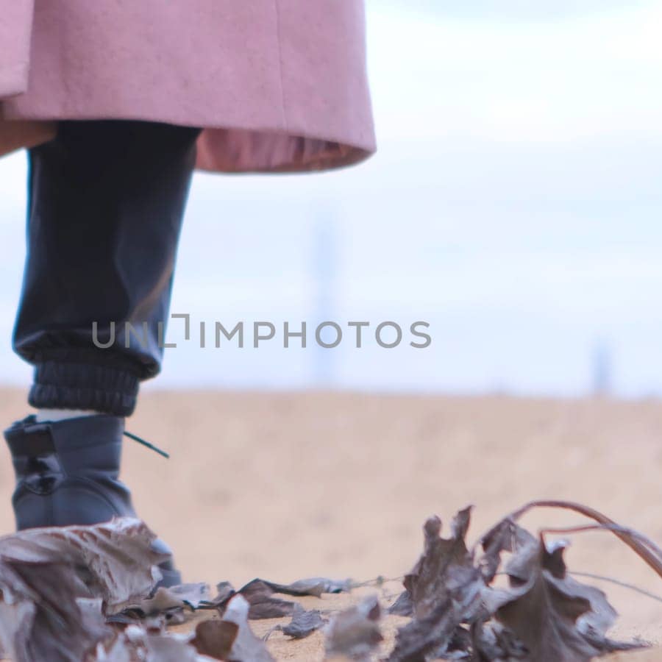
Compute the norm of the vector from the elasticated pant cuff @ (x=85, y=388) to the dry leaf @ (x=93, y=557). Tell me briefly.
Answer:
About 0.45 metres apart.
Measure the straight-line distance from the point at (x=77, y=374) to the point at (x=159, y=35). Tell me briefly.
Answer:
Close to 0.30 metres.
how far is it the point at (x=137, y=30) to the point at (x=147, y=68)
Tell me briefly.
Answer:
The distance is about 0.03 metres.
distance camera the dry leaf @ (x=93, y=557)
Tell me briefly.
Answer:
I'd say 1.10 metres.
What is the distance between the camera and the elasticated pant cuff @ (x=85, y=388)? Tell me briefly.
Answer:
About 1.54 metres from the camera.
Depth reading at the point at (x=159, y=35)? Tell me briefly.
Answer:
Roughly 1.44 metres.
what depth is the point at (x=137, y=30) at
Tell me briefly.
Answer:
I'd estimate 1.43 metres.
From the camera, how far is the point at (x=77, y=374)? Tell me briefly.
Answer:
1.54 metres or so.
